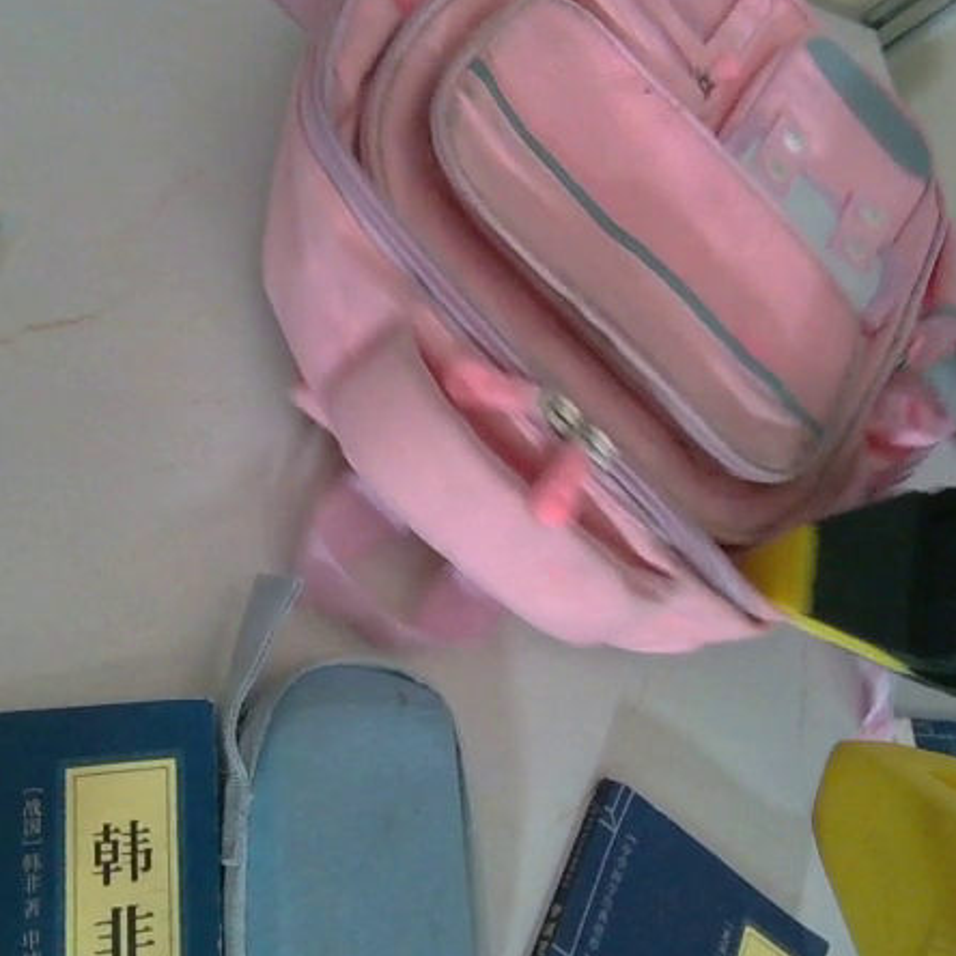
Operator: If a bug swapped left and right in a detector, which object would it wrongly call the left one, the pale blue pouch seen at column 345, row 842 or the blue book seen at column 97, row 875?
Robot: The pale blue pouch
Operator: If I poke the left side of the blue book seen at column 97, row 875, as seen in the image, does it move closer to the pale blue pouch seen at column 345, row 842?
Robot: Yes
